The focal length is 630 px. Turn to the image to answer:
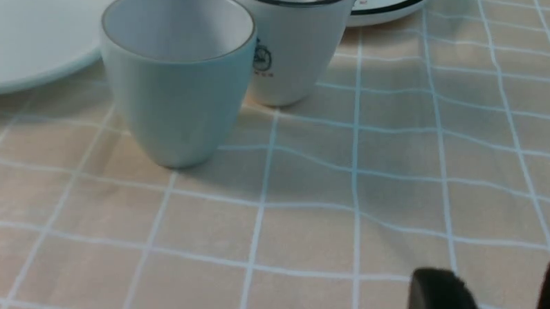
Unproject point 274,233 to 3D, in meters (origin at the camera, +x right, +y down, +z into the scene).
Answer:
(0.000, 0.038, 0.301)

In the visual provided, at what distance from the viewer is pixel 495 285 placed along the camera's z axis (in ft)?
0.95

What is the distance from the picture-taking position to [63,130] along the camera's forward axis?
34.4 centimetres

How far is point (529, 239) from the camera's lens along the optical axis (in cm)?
31.5

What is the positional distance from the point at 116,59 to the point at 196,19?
0.207 ft

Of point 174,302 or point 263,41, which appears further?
point 263,41

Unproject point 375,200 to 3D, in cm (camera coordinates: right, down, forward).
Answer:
(5.2, 2.4, 32.6)

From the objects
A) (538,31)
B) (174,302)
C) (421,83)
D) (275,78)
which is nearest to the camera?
(174,302)

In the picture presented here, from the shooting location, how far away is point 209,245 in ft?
0.96

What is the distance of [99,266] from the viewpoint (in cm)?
27.8

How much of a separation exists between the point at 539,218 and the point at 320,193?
0.12 m

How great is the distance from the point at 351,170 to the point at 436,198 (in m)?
0.05

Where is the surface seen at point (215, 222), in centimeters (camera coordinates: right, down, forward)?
(-2.9, 3.3, 30.4)

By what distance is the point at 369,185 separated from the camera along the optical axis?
0.33 m

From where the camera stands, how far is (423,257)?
299mm

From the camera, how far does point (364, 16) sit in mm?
434

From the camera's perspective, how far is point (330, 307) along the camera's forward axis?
27.2 centimetres

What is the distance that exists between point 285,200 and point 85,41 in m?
0.17

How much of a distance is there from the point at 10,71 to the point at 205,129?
0.476ft

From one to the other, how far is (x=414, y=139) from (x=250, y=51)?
12.7cm

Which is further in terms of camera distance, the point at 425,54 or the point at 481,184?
the point at 425,54

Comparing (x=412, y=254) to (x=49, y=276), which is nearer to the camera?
(x=49, y=276)

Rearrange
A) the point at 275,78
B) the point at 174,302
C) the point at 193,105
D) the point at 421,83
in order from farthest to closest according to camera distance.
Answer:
the point at 421,83 → the point at 275,78 → the point at 193,105 → the point at 174,302
